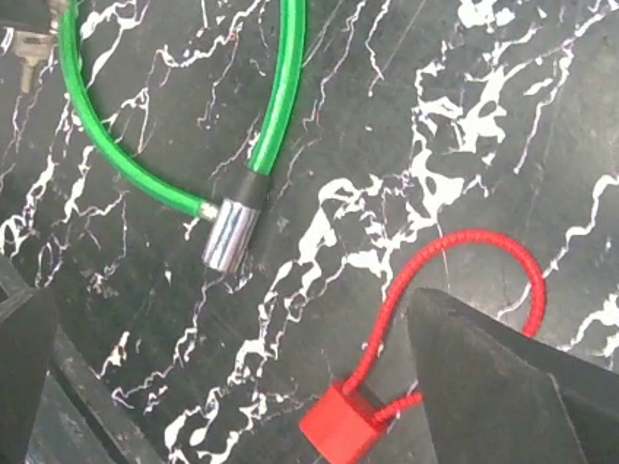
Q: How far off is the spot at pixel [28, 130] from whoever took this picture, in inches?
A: 17.5 in.
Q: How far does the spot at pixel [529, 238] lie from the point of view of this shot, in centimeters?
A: 29.3 cm.
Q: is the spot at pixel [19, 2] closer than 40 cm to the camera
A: Yes.
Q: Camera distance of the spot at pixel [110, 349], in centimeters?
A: 41.4 cm.
